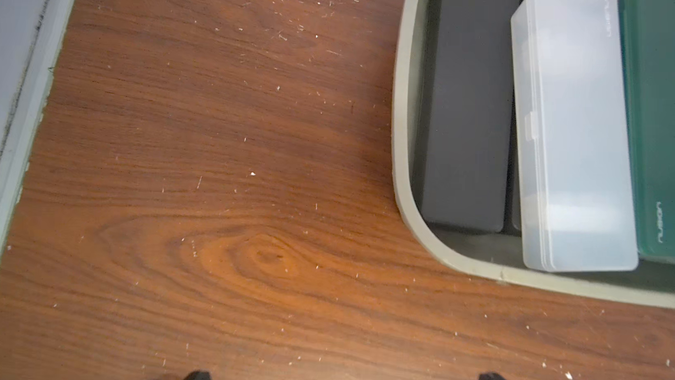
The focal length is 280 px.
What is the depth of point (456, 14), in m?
0.225
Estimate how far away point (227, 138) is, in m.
0.233
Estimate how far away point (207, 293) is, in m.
0.219
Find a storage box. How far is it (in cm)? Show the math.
Pixel: (575, 168)
Edges: (517, 131), (626, 123)
Span in pixels = √((626 − 517)² + (131 − 123)²) = 109 px
Actual span ≈ 8.2 cm
Distance = focal length × actual span ÷ span in pixels = 280 × 8.2 ÷ 109 = 21.1 cm
